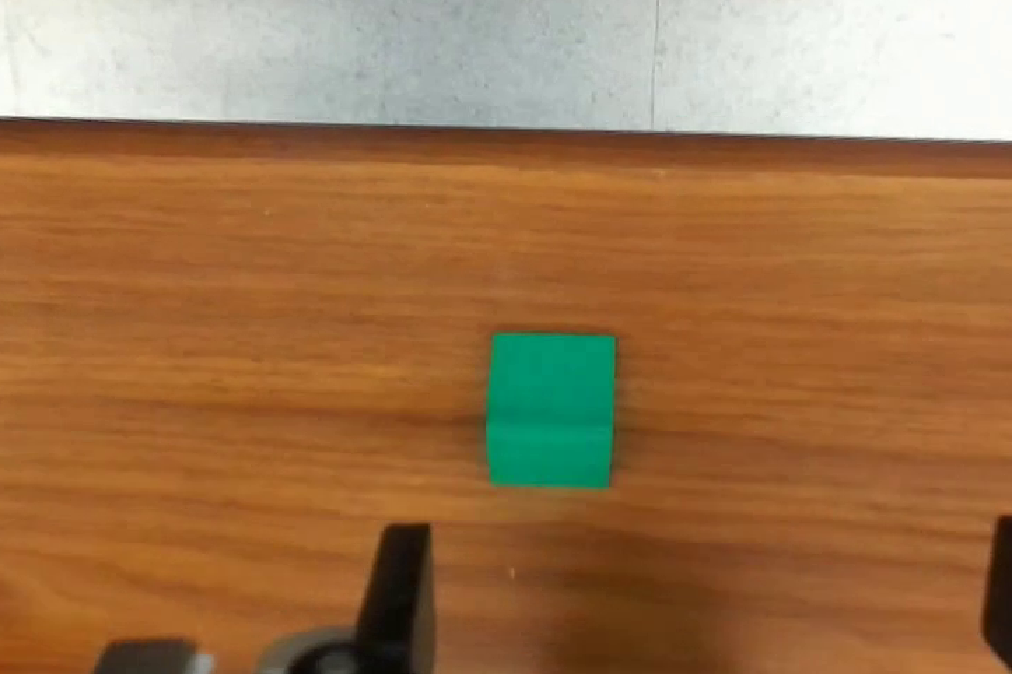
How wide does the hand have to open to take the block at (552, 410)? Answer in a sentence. In reality, the block at (552, 410) is 3.0 centimeters wide.
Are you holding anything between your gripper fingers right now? No, nothing is held between my gripper fingers.
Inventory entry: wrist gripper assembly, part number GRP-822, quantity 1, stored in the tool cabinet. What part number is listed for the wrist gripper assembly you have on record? GRP-822
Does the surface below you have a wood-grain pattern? Yes, the brown surface has a visible wood grain.
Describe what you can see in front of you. A small green block sits on a brown surface with a wood grain. Dark parts of my gripper show at the lower left and right edges, and a pale grey speckled surface runs along the top.
